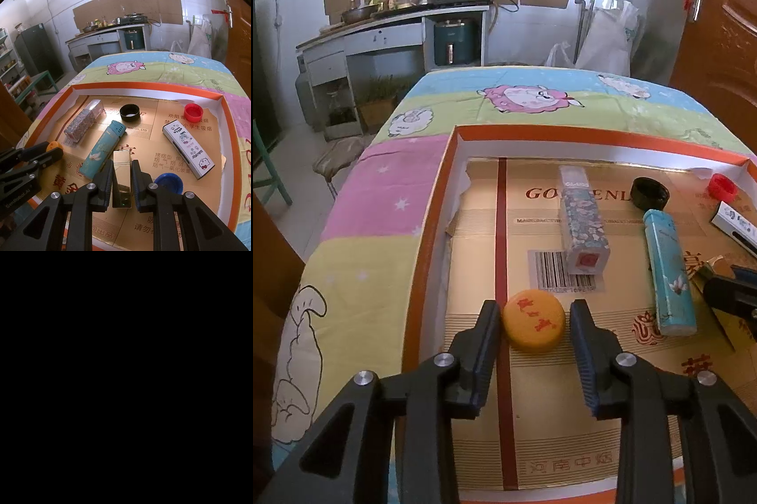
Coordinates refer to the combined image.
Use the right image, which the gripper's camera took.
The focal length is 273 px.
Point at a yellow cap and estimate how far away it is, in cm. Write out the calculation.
Location: (534, 324)
Opposite edges: (528, 289), (541, 352)
Size in pixels = √((541 - 528)² + (352 - 289)²) = 64 px
Physical size ≈ 2.9 cm
Distance from the camera = focal length × physical size / size in pixels = 273 × 2.9 / 64 = 12.4 cm
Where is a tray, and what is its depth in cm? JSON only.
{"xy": [433, 212], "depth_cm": 14.1}
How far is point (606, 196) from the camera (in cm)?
19.8
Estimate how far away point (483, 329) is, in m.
0.097
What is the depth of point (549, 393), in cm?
10.9
